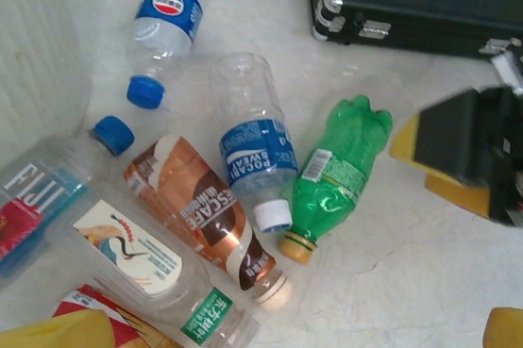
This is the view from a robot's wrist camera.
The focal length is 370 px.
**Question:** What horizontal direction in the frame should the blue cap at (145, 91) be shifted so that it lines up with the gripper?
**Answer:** right

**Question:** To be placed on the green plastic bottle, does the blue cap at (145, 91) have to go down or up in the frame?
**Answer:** down

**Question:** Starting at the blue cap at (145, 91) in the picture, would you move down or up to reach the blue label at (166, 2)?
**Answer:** up

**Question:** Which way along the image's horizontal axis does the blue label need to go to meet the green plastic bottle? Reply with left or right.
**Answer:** right

